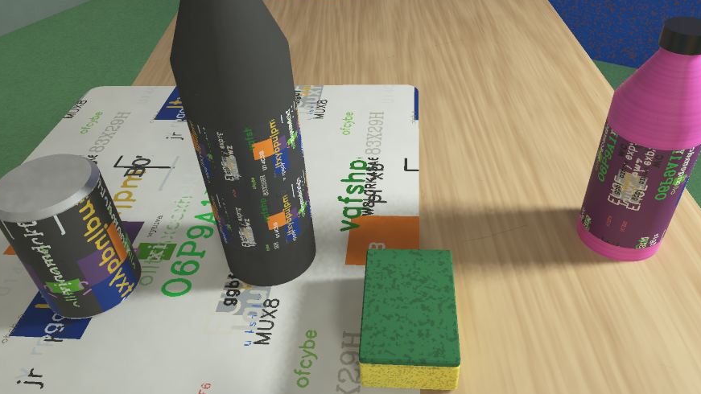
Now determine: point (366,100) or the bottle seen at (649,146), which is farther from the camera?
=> point (366,100)
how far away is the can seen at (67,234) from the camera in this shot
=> 378 mm
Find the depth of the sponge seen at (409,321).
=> 372 mm
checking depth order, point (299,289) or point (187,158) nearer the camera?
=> point (299,289)
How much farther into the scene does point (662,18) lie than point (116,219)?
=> 2001 mm
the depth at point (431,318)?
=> 373 mm
